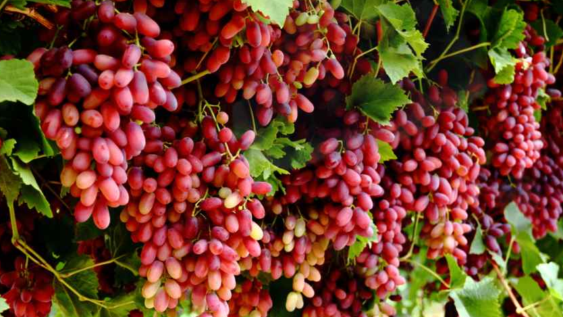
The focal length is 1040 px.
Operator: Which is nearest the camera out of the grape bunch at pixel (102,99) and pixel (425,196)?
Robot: grape bunch at pixel (102,99)
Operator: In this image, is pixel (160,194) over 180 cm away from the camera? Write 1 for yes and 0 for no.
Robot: 0
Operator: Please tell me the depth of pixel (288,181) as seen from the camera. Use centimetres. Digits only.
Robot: 125.5
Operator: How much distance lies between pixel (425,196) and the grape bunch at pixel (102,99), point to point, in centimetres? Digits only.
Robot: 53.1
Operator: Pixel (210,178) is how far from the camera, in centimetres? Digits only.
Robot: 108.8
